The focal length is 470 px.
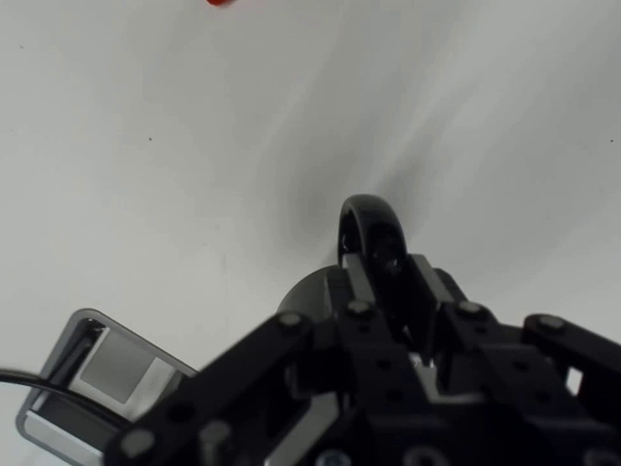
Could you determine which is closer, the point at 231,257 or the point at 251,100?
the point at 251,100

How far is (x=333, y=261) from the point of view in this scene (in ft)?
1.08

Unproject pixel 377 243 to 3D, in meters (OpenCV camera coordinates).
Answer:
(0.024, 0.004, 0.170)

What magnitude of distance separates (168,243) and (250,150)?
0.09 meters

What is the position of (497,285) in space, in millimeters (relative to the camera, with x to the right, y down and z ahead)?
(128, 36, 330)

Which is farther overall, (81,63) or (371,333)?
(81,63)

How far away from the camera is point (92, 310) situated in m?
0.36

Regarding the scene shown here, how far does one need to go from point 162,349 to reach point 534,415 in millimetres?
328

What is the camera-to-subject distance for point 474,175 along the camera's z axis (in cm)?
30.7

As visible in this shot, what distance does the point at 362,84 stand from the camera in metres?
0.30

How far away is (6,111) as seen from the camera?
12.45 inches

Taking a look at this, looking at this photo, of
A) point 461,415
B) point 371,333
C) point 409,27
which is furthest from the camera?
point 409,27

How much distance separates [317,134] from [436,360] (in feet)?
0.66

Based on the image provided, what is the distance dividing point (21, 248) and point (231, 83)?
0.20 m

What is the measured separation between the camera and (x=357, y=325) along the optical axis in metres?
0.12

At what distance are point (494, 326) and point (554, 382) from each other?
0.101ft

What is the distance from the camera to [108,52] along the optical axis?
11.76 inches

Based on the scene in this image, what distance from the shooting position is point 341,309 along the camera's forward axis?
0.13m

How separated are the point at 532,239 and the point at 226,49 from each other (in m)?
0.23

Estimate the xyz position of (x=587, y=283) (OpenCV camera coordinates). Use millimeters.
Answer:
(187, 34, 327)

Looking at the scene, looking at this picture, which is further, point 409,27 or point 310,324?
point 409,27

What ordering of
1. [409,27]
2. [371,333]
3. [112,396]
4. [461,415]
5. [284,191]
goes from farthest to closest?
[112,396] > [284,191] > [409,27] > [371,333] > [461,415]

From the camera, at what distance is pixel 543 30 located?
281 mm
